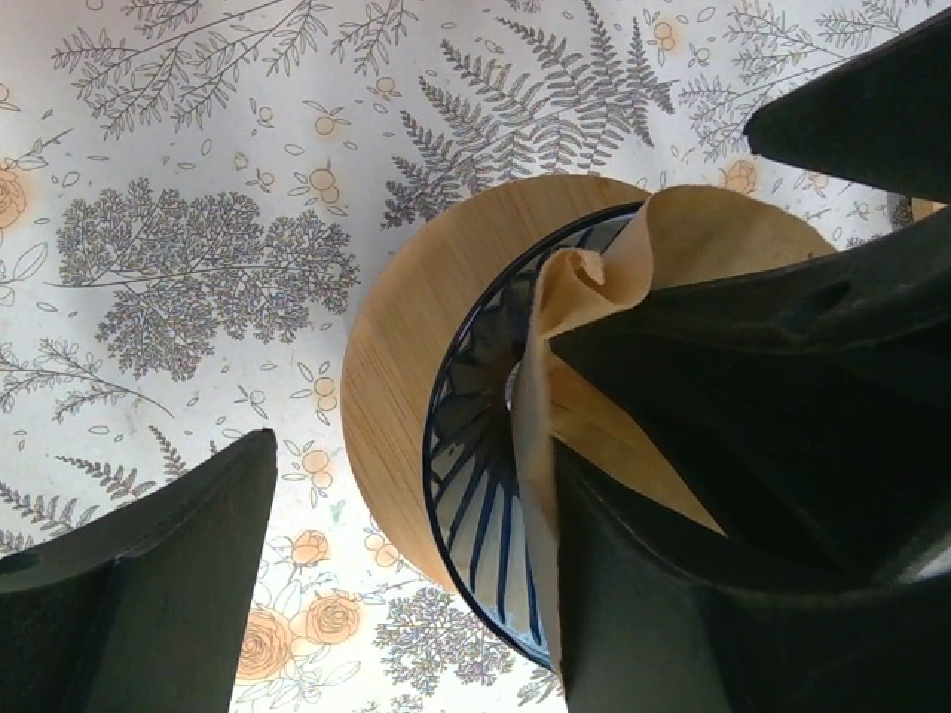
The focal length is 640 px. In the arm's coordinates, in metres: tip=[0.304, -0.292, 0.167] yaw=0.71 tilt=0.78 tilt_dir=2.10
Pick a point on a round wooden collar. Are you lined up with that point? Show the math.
Round wooden collar: at (446, 266)
Going straight down, the gripper lands at: (392, 430)
Error right in the picture ~ 0.014 m
Error up in the picture ~ 0.042 m
Picture right, in the arm's axes = (cos(yaw), sin(yaw)) = (cos(0.71), sin(0.71)) = (0.758, 0.652)
Picture up, in the arm's axes = (-sin(yaw), cos(yaw)) = (-0.652, 0.758)
Move = error right * picture right + error up * picture up = 0.014 * (0.758, 0.652) + 0.042 * (-0.652, 0.758) = (-0.017, 0.041) m
New position = tip + move = (0.304, -0.292) + (-0.017, 0.041) = (0.287, -0.251) m
Distance to move = sqrt((-0.017)**2 + 0.041**2) = 0.044 m
Lined up (within 0.02 m)? 0.044 >= 0.02, so no
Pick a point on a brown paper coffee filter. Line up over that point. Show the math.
Brown paper coffee filter: at (703, 233)
Going straight down, the gripper lands at: (392, 430)
Error right in the picture ~ 0.062 m
Error up in the picture ~ 0.048 m
Picture right, in the arm's axes = (cos(yaw), sin(yaw)) = (cos(0.71), sin(0.71)) = (0.758, 0.652)
Picture up, in the arm's axes = (-sin(yaw), cos(yaw)) = (-0.652, 0.758)
Move = error right * picture right + error up * picture up = 0.062 * (0.758, 0.652) + 0.048 * (-0.652, 0.758) = (0.016, 0.077) m
New position = tip + move = (0.304, -0.292) + (0.016, 0.077) = (0.320, -0.215) m
Distance to move = sqrt(0.016**2 + 0.077**2) = 0.079 m
Lined up to begin with (within 0.02 m)? 0.079 >= 0.02, so no
